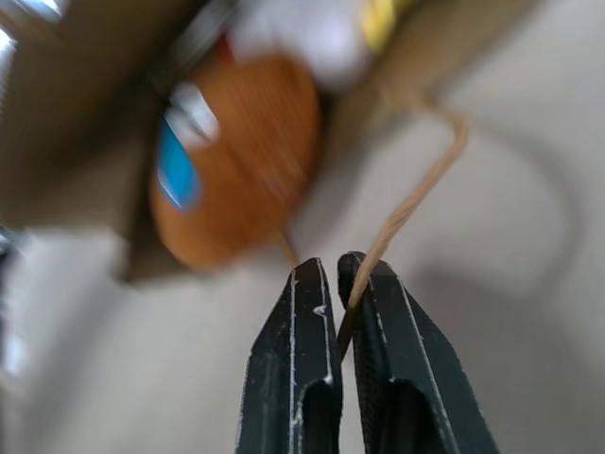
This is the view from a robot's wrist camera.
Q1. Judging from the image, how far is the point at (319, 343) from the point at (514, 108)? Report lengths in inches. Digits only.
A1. 4

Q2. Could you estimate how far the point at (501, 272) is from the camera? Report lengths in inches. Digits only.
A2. 4

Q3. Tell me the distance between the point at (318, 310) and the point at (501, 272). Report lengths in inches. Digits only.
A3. 2

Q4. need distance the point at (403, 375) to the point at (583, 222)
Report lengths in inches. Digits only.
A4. 3

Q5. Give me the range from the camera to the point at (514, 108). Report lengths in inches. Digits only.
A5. 5

